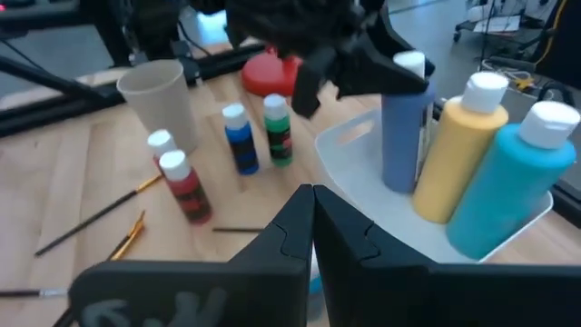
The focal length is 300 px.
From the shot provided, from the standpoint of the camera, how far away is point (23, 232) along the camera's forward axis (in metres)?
0.38

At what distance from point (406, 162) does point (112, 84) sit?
0.59 meters

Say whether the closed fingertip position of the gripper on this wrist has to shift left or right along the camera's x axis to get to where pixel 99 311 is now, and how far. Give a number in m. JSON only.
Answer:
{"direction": "left", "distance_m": 0.033}

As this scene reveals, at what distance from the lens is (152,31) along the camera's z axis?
1.703 feet

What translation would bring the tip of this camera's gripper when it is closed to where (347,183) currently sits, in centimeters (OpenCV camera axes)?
(6.7, 0.6, 27.7)

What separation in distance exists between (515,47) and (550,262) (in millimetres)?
2501

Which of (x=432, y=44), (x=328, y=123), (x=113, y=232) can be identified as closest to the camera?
(x=113, y=232)

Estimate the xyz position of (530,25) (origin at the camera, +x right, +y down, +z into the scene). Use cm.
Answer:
(187.5, -107.5, 225.5)

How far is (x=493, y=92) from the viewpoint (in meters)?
0.23

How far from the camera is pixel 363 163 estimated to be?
0.41 metres

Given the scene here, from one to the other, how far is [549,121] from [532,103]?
6.811 ft

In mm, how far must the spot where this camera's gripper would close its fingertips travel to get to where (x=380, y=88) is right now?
197

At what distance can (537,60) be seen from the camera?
1.94m

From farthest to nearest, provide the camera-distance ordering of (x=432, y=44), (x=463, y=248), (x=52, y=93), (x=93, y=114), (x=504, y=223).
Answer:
(x=432, y=44)
(x=52, y=93)
(x=93, y=114)
(x=463, y=248)
(x=504, y=223)

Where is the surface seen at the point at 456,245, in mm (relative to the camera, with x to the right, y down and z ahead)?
(175, 84, 304)

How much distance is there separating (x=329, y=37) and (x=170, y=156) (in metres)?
0.20

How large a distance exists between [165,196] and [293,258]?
37.9 cm

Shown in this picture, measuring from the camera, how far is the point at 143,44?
544 mm

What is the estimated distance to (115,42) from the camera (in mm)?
988

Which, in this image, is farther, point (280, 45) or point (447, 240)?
point (447, 240)

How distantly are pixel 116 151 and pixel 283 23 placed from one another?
1.183ft

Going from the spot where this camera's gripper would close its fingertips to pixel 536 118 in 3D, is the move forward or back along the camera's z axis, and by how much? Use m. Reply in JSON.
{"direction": "forward", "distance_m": 0.089}

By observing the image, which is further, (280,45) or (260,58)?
(260,58)

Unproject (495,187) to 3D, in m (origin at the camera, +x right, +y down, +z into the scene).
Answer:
(0.167, 0.018, 0.236)

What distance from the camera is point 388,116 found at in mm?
302

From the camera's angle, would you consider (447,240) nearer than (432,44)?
Yes

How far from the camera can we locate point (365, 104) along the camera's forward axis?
20.03 inches
